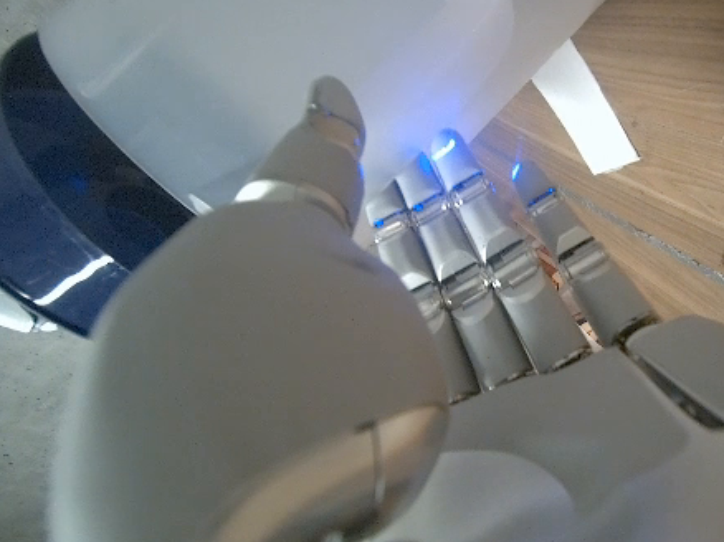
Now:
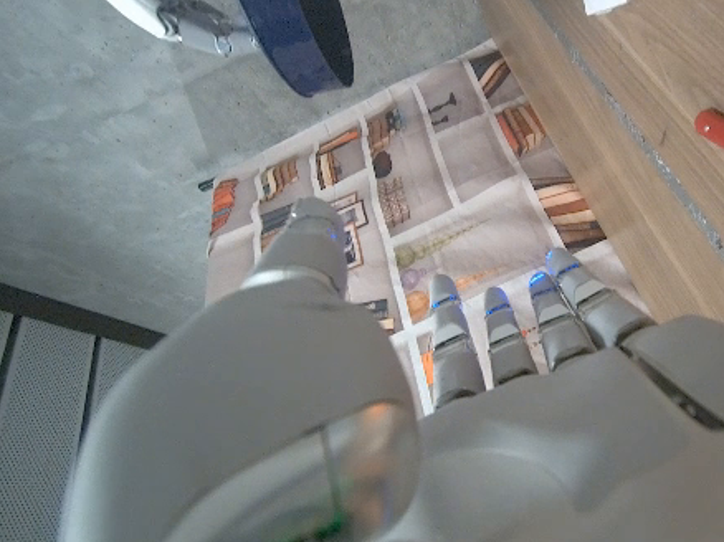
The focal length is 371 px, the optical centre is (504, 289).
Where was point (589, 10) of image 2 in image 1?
[595, 171]
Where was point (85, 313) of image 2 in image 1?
out of view
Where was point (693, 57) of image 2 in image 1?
out of view
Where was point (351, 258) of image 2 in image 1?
hidden
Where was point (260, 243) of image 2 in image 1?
hidden
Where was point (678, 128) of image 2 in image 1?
out of view
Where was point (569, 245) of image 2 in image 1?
hidden
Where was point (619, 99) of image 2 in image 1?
[653, 233]
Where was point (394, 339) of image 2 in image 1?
out of view
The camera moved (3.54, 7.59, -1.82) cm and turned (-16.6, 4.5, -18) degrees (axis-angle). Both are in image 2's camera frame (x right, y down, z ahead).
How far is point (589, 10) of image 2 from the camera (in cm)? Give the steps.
In image 1: (595, 171)
Lens distortion: small, but non-square pixels can throw off triangulation
Depth by eye ≈ 42.4 cm
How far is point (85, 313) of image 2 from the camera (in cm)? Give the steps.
In image 1: out of view, so can't triangulate
Depth by eye ≈ 122.5 cm
